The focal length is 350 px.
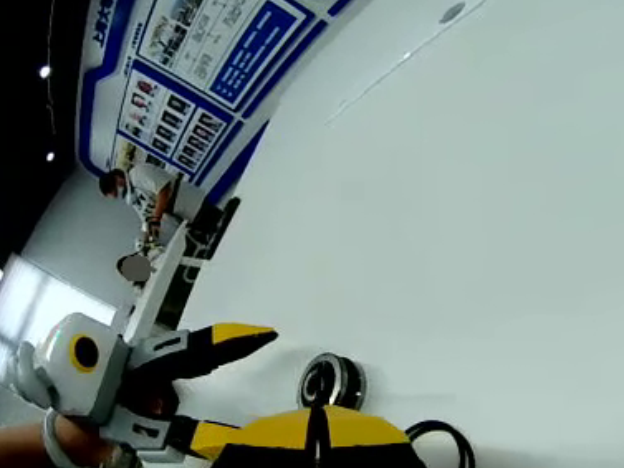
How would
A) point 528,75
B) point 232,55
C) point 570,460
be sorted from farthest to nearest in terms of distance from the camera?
point 232,55 > point 528,75 > point 570,460

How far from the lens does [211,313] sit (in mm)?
517

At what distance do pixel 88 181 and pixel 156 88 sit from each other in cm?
224.2

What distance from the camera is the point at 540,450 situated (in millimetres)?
86

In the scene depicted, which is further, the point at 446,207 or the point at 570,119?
the point at 446,207

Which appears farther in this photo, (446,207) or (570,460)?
(446,207)

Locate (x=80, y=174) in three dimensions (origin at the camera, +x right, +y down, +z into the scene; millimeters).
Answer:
(-3191, -843, 4042)

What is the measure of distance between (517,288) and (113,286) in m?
4.53

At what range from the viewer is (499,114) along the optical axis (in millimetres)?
195

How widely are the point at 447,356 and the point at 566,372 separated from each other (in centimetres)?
6.0

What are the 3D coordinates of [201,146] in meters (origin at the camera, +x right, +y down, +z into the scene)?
(-1.081, -0.859, 3.241)

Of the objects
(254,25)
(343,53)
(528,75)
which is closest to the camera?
(528,75)

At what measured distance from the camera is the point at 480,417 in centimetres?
11.5

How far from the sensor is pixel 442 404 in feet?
0.44

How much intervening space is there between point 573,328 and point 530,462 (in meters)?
0.05

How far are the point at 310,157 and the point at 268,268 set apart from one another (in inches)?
7.05

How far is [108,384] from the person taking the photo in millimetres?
203

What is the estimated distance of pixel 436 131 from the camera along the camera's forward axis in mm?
249

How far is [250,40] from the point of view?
2177mm

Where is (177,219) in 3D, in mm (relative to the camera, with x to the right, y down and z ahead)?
(-944, -109, 2354)

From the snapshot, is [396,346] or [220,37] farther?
[220,37]

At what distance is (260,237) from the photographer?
1.606 feet

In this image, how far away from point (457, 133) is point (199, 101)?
2.95 meters
